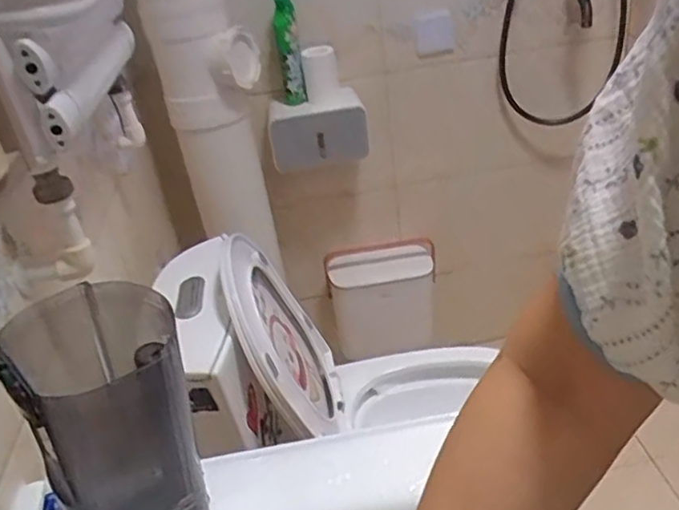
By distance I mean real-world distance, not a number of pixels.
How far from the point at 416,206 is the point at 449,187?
10.5cm

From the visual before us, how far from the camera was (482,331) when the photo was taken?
5.979 feet

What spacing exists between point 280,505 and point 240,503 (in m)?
0.037

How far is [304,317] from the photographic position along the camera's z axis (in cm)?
126.0

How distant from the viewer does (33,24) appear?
1.992 ft

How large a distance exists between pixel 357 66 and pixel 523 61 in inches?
15.36

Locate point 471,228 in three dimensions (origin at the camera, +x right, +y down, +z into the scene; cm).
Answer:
(36.4, -7.4, 172.4)

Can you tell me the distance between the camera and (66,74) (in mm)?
672

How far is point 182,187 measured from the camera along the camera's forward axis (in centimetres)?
142.8

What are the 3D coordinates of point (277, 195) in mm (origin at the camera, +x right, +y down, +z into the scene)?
(-154, -150, 1583)

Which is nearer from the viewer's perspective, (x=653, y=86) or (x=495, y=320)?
(x=653, y=86)

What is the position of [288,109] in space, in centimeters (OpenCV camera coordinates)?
(-10.8, -31.3, 135.7)

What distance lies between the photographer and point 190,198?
4.864ft

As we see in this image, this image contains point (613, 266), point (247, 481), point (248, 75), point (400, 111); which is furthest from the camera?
point (400, 111)

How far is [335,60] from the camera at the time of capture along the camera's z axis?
1.366 metres

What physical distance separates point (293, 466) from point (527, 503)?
0.325m

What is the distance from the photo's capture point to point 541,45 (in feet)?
4.730

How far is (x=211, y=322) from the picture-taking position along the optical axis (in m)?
0.968

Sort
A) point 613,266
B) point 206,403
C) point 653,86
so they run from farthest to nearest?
1. point 206,403
2. point 613,266
3. point 653,86

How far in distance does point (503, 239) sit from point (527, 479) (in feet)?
4.957

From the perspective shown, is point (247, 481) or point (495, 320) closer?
point (247, 481)

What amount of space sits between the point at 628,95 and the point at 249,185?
4.087 ft

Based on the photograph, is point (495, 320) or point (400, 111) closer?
point (400, 111)
